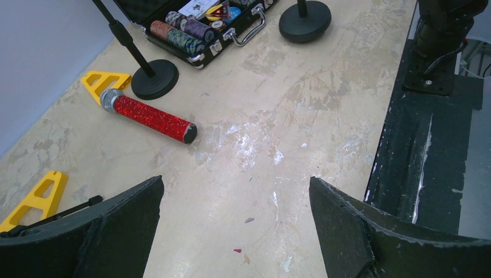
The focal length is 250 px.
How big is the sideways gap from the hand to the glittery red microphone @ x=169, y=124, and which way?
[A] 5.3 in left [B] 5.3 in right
A
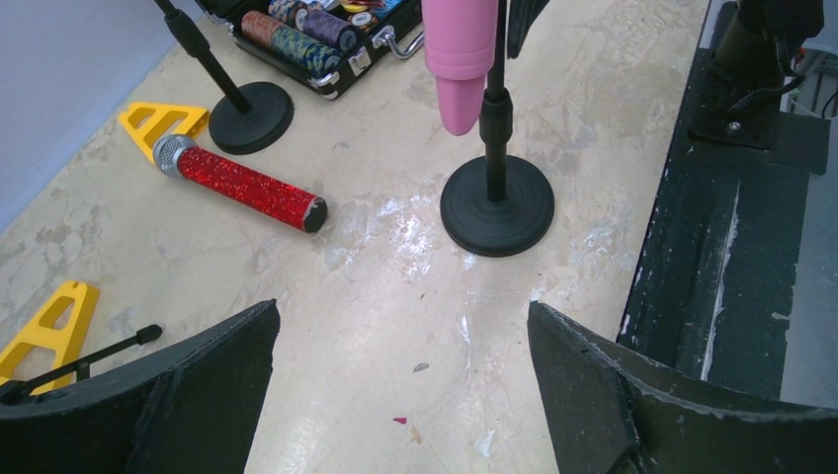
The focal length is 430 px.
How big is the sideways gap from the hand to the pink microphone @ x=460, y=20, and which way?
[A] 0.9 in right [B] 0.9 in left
A
